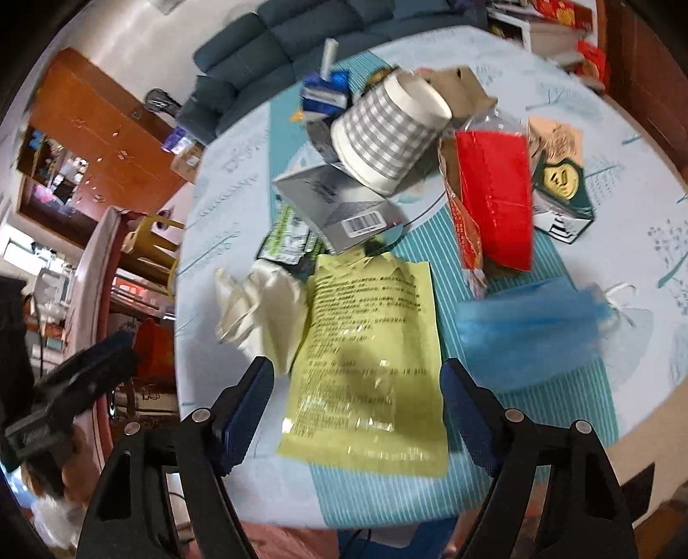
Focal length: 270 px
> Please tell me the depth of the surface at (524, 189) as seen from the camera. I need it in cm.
Maybe 10.9 cm.
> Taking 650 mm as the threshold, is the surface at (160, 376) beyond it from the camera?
Yes
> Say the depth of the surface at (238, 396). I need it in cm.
Maybe 8.3 cm.
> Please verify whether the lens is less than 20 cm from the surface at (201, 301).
No
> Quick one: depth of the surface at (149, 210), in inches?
Around 86.0 in.
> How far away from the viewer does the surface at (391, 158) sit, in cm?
17.9 cm.
